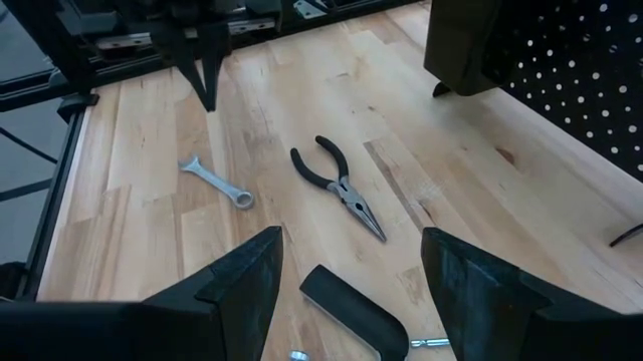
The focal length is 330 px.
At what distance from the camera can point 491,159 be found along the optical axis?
0.358 m

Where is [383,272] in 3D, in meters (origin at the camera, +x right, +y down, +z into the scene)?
(0.053, 0.080, 0.288)

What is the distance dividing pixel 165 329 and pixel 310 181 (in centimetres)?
31.8

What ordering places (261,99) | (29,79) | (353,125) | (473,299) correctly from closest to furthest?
(473,299)
(353,125)
(261,99)
(29,79)

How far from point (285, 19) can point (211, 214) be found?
1.381 ft

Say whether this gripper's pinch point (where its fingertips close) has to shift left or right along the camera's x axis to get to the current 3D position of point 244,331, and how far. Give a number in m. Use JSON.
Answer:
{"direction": "left", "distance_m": 0.027}

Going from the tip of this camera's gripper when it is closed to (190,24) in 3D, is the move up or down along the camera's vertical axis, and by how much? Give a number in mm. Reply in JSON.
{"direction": "up", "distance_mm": 169}

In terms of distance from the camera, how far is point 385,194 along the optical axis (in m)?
0.344

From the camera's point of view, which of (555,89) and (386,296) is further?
(555,89)

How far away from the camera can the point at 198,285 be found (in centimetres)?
6.5

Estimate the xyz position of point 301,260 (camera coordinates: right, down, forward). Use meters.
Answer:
(-0.020, 0.073, 0.304)

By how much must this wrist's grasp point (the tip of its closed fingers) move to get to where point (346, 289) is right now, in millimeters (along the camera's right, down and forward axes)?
(8, 69, 155)

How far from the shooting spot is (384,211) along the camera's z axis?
0.330 meters

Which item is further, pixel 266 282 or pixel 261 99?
pixel 261 99

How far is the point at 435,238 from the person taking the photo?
3.75 inches

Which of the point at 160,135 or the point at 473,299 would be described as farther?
the point at 160,135

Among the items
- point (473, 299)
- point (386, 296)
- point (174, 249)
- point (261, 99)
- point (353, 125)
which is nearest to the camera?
point (473, 299)

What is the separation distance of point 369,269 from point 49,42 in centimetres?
57.6

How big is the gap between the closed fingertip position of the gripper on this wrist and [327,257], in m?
0.201

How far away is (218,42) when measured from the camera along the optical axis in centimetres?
31.1

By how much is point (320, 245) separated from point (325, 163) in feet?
0.354

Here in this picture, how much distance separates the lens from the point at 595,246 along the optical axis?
282 mm

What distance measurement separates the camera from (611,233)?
28.8cm

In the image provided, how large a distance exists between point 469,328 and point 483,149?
33.4 cm

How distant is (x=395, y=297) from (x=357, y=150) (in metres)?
0.180

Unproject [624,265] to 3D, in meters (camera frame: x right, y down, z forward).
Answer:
(0.251, 0.069, 0.268)

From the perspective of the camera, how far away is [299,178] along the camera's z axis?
371 millimetres
